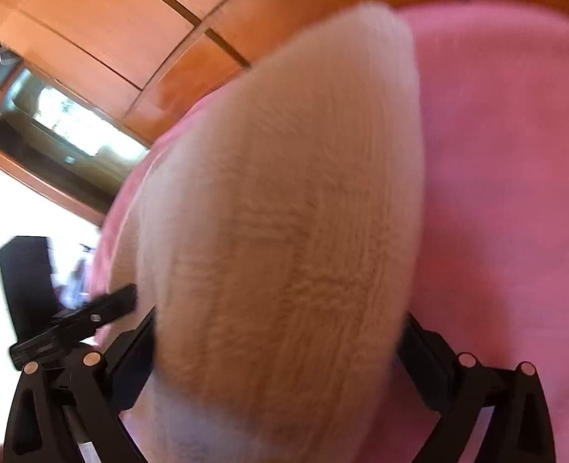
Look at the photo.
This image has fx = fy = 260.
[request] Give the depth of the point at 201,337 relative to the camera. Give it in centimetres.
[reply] 7 cm
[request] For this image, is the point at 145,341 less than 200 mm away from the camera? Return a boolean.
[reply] true
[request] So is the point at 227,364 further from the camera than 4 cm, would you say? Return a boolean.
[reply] true
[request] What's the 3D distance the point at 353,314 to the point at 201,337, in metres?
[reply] 0.05 m
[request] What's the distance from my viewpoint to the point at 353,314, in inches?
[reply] 3 in
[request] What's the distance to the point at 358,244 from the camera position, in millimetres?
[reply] 77 mm
